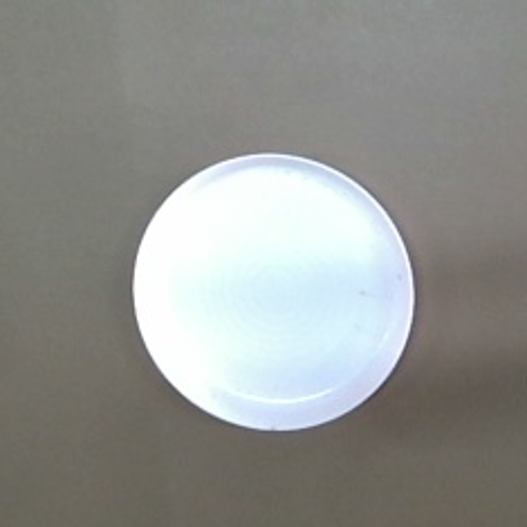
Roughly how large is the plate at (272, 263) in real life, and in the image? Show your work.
Real span ≈ 18.6 cm
Opposite edges: (133, 292), (413, 292)
Apparent span = 413 - 133 = 280 px
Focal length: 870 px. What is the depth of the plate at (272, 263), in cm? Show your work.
Depth = focal length × real span / apparent span = 870 × 18.6 / 280 = 57.8 cm
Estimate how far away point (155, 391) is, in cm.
60.5
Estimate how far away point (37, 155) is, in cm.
58.4
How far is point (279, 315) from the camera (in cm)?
58.3
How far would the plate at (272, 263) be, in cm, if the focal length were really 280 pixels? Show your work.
Depth = focal length × real span / apparent span = 280 × 18.6 / 280 = 18.6 cm
